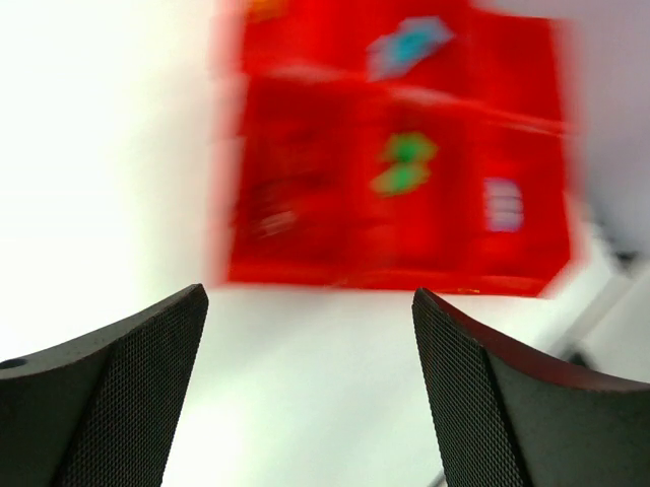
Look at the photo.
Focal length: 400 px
### What's the camera's distance to point 337,339?
(1) 784 mm (2) 1580 mm (3) 389 mm
(3) 389 mm

### Could you estimate how far point 301,129 is from the camera?
(1) 768 mm (2) 400 mm
(2) 400 mm

### Estimate the real-world distance between point 337,339 and point 213,28.
(1) 79 mm (2) 162 mm (3) 328 mm (4) 39 mm
(3) 328 mm

### What's the camera's distance to point 501,123?
(1) 391 mm (2) 805 mm (3) 190 mm
(1) 391 mm

